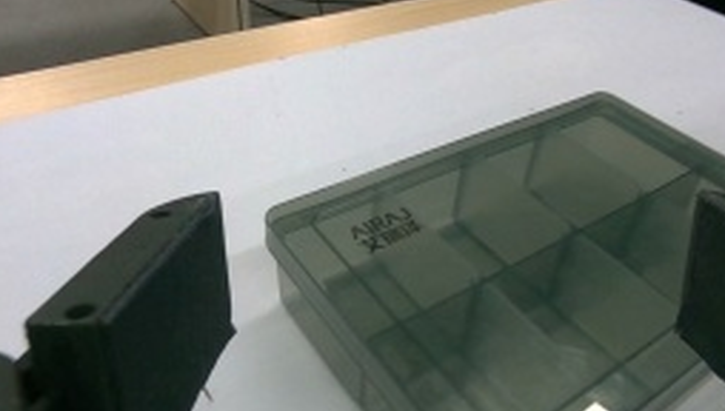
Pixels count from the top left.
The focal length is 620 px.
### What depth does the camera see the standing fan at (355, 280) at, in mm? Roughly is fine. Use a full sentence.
The camera can't see the standing fan from here.

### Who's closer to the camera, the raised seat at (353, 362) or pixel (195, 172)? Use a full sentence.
This photo doesn't show any raised seat.

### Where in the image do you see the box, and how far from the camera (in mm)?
(518, 281), 231mm

